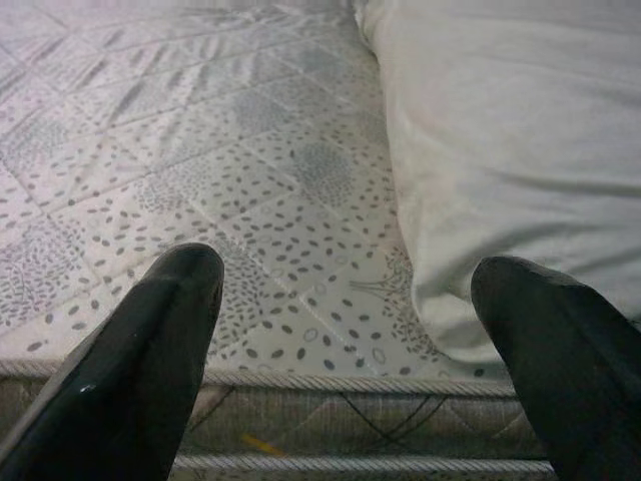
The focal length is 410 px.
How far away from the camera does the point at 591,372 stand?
65 millimetres

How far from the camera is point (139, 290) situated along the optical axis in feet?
0.247

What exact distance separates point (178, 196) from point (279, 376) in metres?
0.202

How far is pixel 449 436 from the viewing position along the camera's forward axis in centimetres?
28.5

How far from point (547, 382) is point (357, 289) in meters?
0.254

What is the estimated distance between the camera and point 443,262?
0.877ft

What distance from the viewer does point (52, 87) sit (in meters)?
0.504

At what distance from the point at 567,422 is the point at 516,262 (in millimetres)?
37

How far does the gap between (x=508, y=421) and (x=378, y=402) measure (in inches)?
3.64

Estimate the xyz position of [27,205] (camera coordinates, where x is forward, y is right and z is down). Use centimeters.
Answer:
(35.7, -26.2, -3.0)

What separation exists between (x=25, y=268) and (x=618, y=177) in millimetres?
418

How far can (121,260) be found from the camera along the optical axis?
0.323 metres

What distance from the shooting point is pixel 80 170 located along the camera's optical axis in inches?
15.56

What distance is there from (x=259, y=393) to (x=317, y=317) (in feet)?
0.224

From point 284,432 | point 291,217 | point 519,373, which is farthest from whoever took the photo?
point 291,217

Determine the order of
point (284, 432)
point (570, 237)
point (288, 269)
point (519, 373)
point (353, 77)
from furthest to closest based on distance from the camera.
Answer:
point (353, 77)
point (288, 269)
point (284, 432)
point (570, 237)
point (519, 373)

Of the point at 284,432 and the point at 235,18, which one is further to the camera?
the point at 235,18

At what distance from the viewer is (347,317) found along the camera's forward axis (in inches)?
12.13

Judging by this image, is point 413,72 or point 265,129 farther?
point 265,129

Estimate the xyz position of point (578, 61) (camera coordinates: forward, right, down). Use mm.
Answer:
(306, 189, -134)

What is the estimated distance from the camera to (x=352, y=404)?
10.75 inches

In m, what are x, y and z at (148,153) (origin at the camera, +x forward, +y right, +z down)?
(0.425, -0.185, -0.090)

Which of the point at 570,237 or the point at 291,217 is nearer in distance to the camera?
the point at 570,237
